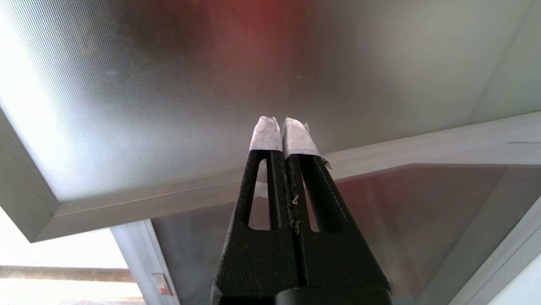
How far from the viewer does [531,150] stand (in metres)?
0.414

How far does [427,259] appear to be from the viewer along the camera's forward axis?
0.585 metres

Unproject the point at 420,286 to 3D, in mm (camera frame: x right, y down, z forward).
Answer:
(288, 258, 654)

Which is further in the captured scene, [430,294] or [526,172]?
[430,294]

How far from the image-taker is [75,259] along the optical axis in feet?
3.301

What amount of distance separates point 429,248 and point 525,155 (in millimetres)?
217

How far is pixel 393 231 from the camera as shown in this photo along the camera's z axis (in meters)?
0.526

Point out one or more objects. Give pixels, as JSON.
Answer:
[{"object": "frosted glass", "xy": [231, 59]}]

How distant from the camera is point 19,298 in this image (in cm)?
110.1

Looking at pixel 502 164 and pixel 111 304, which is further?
pixel 111 304

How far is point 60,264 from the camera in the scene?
3.363 ft

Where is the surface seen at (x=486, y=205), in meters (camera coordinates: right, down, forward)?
(0.308, 0.075, 0.486)

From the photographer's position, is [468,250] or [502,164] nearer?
[502,164]

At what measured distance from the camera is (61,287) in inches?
41.58

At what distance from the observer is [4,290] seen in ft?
3.532

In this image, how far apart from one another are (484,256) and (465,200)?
0.177 metres

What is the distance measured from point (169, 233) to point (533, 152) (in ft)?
1.698

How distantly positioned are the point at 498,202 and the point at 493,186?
4.1cm
